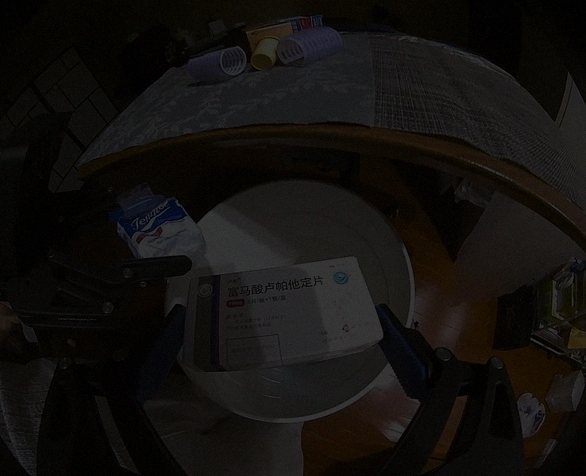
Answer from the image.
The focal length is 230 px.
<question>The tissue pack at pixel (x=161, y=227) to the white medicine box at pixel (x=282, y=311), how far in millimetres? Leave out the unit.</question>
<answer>110</answer>
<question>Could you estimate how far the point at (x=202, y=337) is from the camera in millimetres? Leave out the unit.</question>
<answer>91</answer>
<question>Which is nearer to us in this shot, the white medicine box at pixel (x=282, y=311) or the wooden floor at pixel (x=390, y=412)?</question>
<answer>white medicine box</answer>
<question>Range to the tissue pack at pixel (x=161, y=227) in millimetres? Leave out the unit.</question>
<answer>149</answer>
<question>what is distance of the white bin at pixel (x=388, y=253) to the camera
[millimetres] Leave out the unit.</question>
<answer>218</answer>
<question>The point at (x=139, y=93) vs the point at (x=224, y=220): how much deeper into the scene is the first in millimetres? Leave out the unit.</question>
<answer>1895</answer>
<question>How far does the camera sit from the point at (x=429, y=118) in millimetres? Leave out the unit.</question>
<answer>100</answer>
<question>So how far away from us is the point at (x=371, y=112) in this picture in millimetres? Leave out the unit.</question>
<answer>111</answer>
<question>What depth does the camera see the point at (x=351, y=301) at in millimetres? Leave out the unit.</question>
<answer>99</answer>
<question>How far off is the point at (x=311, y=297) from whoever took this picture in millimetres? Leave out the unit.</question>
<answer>102</answer>
